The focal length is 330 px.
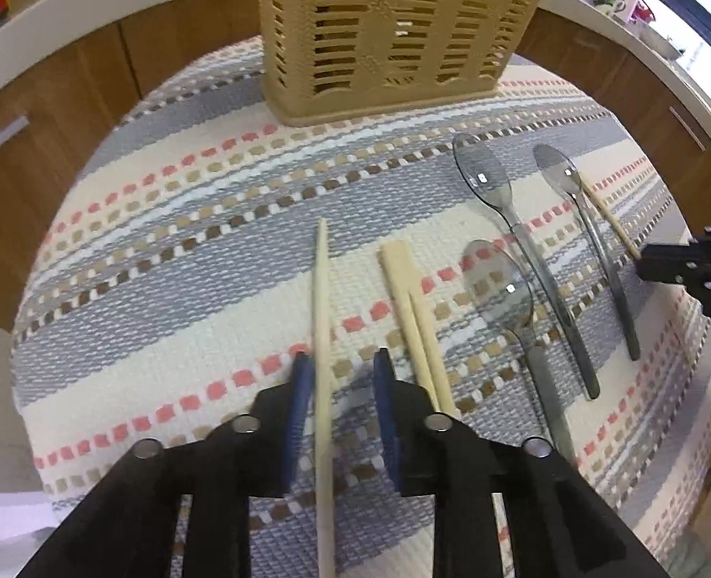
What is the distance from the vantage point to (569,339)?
0.15 m

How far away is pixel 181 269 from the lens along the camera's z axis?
139 millimetres

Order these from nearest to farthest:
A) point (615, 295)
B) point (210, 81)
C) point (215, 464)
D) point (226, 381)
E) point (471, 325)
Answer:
1. point (215, 464)
2. point (226, 381)
3. point (471, 325)
4. point (615, 295)
5. point (210, 81)

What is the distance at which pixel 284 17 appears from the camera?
0.11 metres

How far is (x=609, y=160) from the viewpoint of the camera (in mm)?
227

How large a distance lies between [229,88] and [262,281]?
0.503 feet

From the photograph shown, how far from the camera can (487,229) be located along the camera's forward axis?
170 millimetres

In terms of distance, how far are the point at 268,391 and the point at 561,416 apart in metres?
0.14

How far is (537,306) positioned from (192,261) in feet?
0.57

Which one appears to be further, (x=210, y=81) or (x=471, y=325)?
(x=210, y=81)

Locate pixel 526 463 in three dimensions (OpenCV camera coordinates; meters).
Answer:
(0.041, 0.042, 0.063)

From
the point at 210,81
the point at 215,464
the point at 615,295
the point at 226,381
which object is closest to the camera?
the point at 215,464

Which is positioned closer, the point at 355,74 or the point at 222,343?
the point at 222,343

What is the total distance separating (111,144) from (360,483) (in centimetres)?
24.5

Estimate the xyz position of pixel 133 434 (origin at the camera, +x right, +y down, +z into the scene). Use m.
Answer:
(-0.095, 0.064, 0.108)

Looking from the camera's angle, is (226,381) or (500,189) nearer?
(226,381)

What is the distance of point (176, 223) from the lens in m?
0.15

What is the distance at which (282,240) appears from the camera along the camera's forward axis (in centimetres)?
15.1

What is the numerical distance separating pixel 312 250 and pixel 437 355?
2.90 inches

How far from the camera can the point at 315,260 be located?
14.9 centimetres

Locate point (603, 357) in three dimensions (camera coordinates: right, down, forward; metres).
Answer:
(0.147, 0.041, 0.152)

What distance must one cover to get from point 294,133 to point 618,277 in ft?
0.76

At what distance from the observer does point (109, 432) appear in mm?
106
